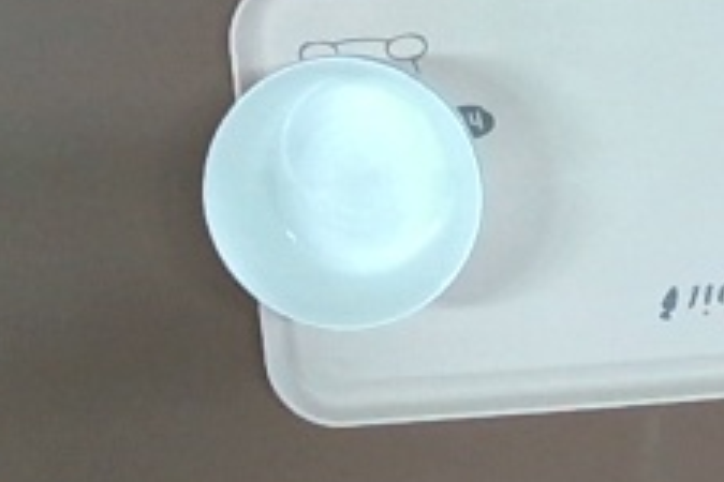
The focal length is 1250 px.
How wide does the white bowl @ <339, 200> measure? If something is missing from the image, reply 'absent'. Best guess: 11.9cm.
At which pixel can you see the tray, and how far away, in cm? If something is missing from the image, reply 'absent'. <719, 155>, 58.6cm
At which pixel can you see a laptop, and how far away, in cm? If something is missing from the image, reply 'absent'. absent
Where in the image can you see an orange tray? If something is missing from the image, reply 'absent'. absent
